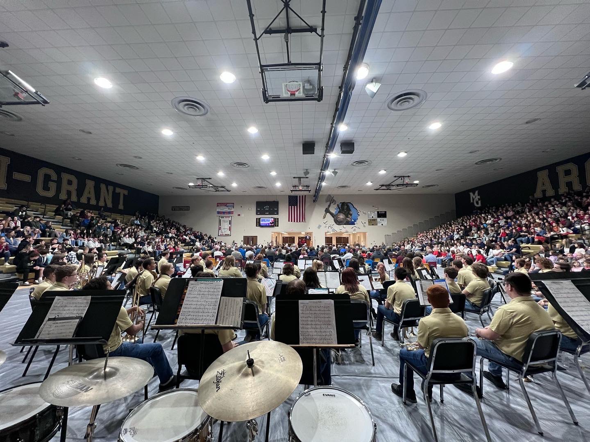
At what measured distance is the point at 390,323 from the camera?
15.0ft

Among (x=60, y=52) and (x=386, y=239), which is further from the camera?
(x=386, y=239)

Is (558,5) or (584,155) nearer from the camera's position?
(558,5)

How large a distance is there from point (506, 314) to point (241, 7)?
508cm

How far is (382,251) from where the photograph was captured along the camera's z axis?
12.9m

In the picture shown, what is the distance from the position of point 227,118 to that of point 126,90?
2.32 metres

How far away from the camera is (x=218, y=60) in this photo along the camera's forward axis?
4438 millimetres

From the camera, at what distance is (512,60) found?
4.50m

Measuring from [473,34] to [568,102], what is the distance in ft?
15.1

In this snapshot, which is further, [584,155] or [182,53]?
[584,155]

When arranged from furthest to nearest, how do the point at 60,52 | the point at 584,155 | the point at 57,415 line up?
the point at 584,155 > the point at 60,52 > the point at 57,415

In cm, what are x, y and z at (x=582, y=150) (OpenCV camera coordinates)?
(1205, -296, 965)

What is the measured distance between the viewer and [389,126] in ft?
23.4

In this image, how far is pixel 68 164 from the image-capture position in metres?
11.4

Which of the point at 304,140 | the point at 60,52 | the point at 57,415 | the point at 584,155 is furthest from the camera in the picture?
the point at 584,155

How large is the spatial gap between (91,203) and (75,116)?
8978 mm

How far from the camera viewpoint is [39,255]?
7.70 meters

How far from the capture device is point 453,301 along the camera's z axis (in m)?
3.77

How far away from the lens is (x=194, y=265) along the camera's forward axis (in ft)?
14.8

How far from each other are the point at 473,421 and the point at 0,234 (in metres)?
13.4

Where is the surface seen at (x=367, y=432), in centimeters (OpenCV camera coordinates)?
(40, 117, 127)

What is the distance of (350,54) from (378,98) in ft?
5.94

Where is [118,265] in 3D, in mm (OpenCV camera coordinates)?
(-4241, 1069, 5539)
